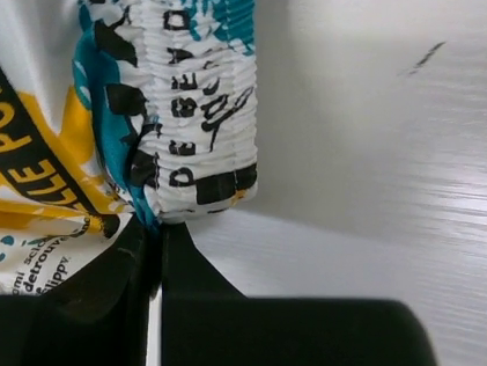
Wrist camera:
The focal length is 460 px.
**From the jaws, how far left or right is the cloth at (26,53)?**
left by 3.3cm

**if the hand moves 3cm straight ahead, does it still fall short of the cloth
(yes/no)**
no

